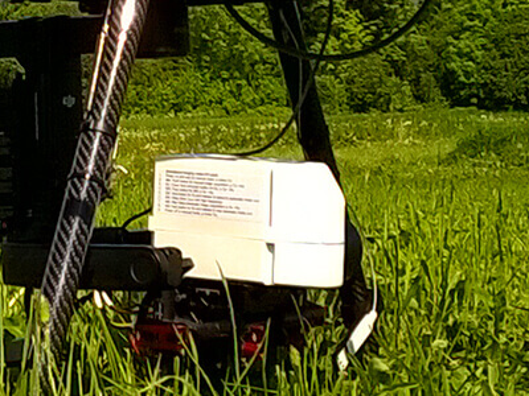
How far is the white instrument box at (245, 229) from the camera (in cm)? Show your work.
Opposite edges: (145, 222), (346, 237)
Actual span: about 19.2 cm
Span in pixels = sqrt((346 - 145)^2 + (237 - 222)^2) = 202 px
Focal length: about 1980 px
Depth = focal length * actual span / span in pixels = 1980 * 19.2 / 202 = 188.2 cm
